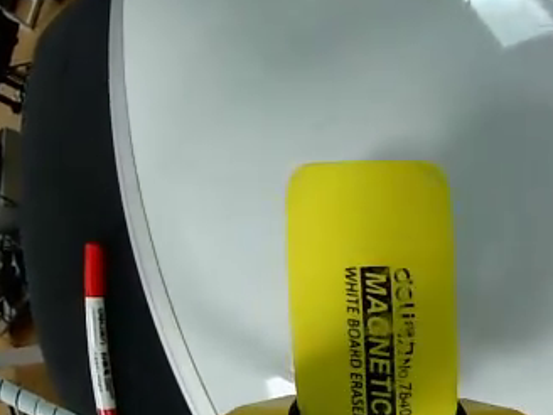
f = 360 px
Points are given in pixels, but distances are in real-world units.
Going straight from the spot at pixel (x=233, y=191) to the spot at pixel (x=398, y=43) covers 12.8 cm.
Measured point to point, the spot at pixel (x=206, y=204) and the spot at pixel (x=125, y=405) are 15.6 cm apart.
The camera is separated from the spot at pixel (x=176, y=255) by 20.7 cm.
The Euclidean distance from the spot at pixel (x=176, y=255) to the spot at pixel (x=238, y=150) measures 7.1 cm.
Measured from the camera, the spot at pixel (x=285, y=145) is 19.5 cm away.
The camera is separated from the spot at pixel (x=233, y=191) by 20.1 cm.
From the look of it, the spot at pixel (x=206, y=204) is 20.6 cm from the camera.
